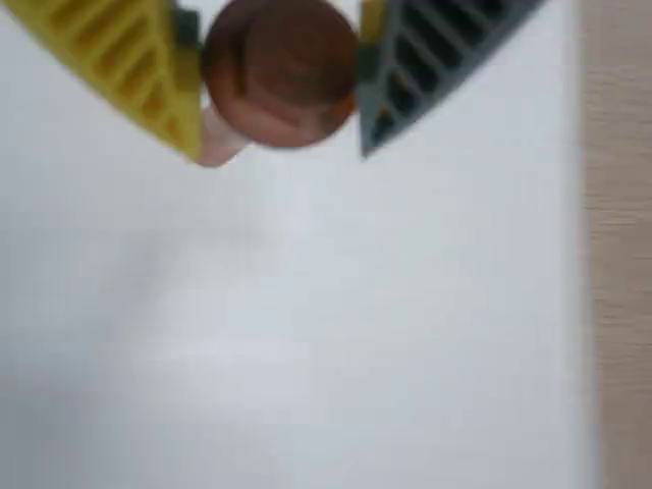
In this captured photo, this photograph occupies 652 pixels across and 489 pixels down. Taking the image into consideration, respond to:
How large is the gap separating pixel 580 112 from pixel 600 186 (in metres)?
0.03

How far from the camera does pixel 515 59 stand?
0.21 metres

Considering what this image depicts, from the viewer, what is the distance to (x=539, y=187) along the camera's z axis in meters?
0.20

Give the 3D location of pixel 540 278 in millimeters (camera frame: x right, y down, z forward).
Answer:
(95, 17, 196)

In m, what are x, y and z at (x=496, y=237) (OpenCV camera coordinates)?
(0.080, 0.000, 0.204)

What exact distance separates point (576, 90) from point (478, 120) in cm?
4.0

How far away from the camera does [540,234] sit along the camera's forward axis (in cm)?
19.8

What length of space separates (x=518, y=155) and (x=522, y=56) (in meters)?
0.04

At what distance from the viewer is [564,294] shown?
19.2 cm

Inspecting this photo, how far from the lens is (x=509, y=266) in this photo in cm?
20.1

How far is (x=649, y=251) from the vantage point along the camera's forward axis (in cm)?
18.2

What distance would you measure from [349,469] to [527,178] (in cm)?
15.5

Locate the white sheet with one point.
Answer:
(306,335)

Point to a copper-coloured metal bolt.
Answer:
(279, 71)

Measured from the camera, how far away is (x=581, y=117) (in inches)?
7.70

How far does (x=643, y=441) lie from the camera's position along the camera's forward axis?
6.98 inches
